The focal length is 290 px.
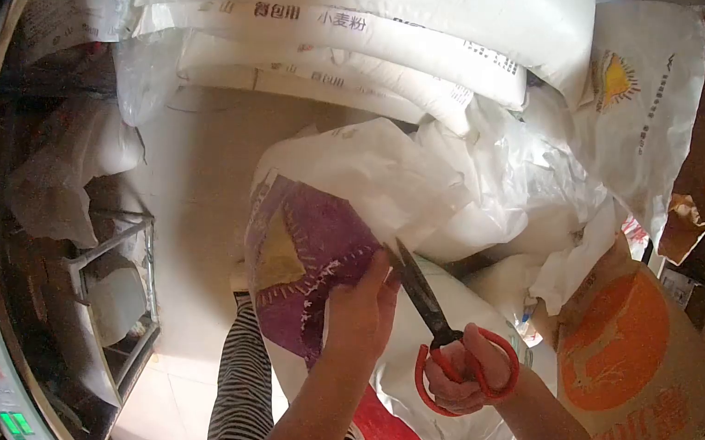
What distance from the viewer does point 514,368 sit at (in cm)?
22.4

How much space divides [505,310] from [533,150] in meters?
0.419

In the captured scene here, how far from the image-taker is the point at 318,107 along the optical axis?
768 millimetres

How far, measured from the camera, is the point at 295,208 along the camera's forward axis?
37.4 cm

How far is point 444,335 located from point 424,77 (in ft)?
1.537

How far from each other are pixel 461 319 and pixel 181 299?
0.951 meters

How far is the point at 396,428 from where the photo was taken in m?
0.576

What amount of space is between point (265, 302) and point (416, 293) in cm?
22.4

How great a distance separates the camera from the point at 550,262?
52.0cm

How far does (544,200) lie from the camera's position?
53.4cm

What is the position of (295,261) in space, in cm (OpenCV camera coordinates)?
(-7.7, 5.5, 37.5)

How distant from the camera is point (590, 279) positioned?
17.23 inches

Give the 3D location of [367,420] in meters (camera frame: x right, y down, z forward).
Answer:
(0.037, 0.556, 0.650)

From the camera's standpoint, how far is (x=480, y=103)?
51.0 cm

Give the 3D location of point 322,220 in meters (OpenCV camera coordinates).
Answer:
(-0.037, 0.000, 0.356)

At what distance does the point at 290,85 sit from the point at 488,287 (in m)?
0.735

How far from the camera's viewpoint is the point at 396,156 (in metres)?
0.314
